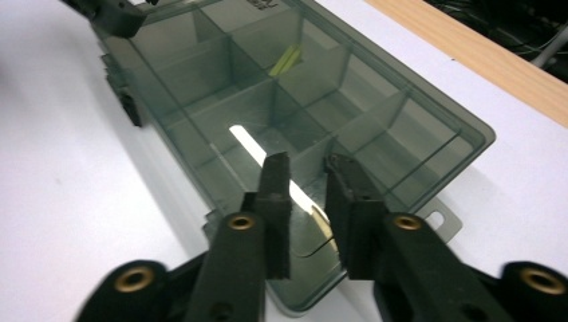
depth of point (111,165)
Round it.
17 centimetres
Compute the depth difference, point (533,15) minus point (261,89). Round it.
131 centimetres
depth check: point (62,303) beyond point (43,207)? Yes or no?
no
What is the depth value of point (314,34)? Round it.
21 centimetres
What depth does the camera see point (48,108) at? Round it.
19 centimetres
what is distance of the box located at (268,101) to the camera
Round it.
17 centimetres
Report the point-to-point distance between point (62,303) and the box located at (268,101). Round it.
14 centimetres
